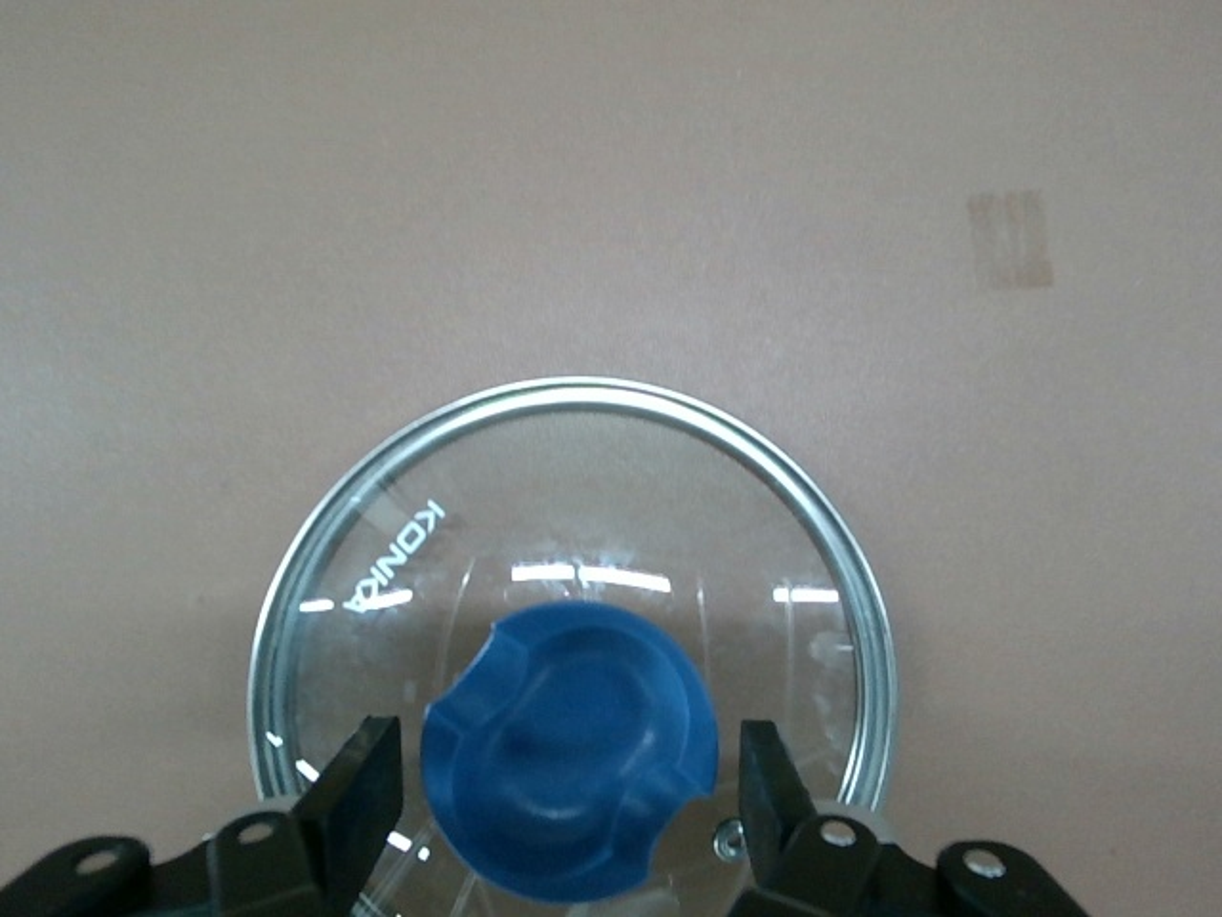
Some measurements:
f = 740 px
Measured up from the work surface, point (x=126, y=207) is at 0.00 m.
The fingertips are 0.04 m off the work surface.
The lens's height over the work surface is 0.21 m.
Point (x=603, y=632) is 0.05 m above the work surface.
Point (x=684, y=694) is 0.05 m above the work surface.
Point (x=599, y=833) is 0.05 m above the work surface.
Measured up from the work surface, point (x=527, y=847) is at 0.05 m.
